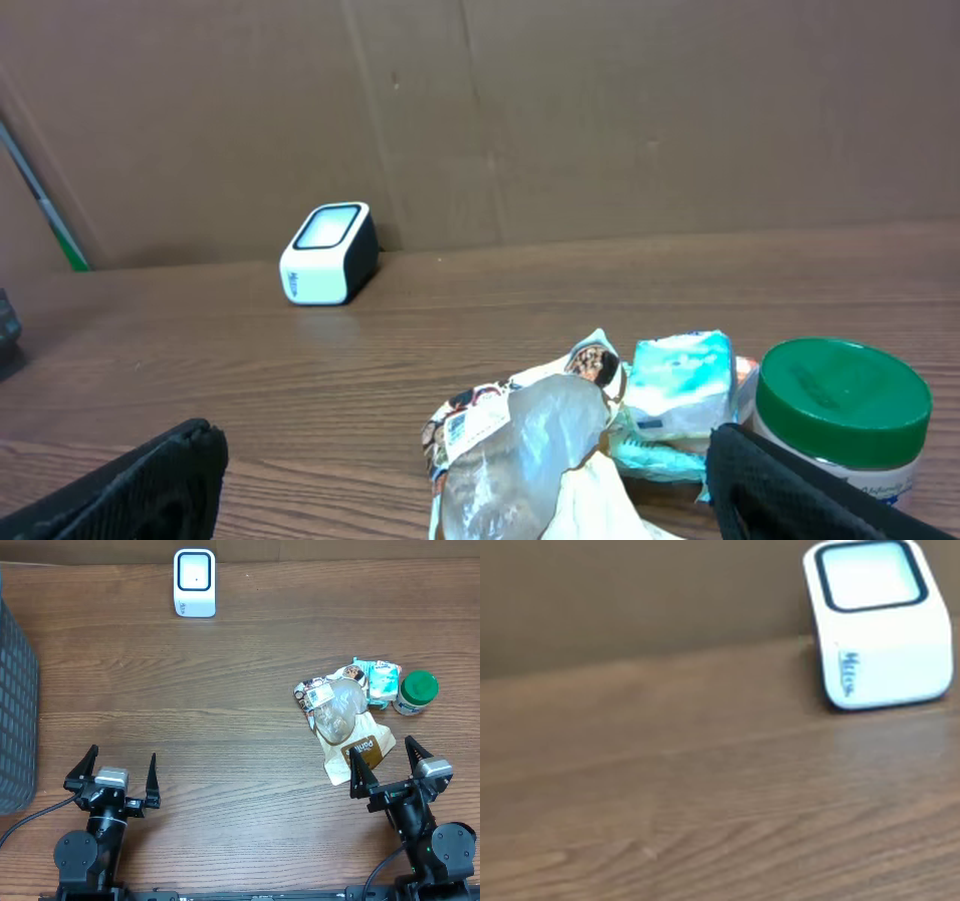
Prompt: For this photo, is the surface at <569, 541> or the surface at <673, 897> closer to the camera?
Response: surface at <673, 897>

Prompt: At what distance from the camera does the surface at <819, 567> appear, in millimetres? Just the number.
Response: 522

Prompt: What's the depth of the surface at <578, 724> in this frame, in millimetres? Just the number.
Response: 538

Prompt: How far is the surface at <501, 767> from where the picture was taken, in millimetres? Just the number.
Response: 502

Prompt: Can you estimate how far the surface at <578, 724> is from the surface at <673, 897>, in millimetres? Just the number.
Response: 212

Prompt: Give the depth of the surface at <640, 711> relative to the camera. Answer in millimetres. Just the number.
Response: 542

